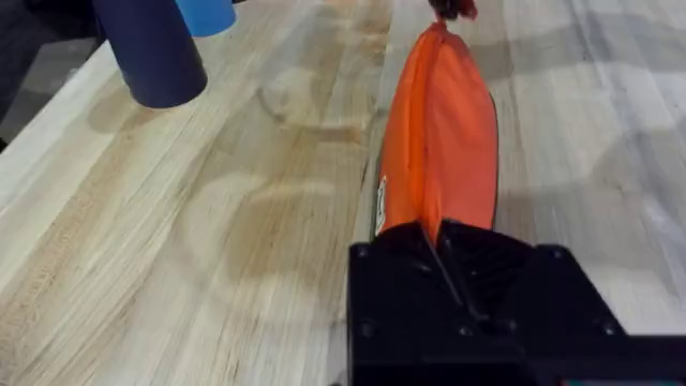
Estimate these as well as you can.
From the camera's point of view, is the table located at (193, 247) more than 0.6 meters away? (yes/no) no
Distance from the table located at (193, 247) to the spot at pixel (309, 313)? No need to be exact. about 0.10 meters
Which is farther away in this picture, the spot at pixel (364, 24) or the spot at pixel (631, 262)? the spot at pixel (364, 24)
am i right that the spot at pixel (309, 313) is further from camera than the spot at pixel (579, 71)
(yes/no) no
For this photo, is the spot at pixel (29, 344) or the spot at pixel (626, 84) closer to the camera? the spot at pixel (29, 344)
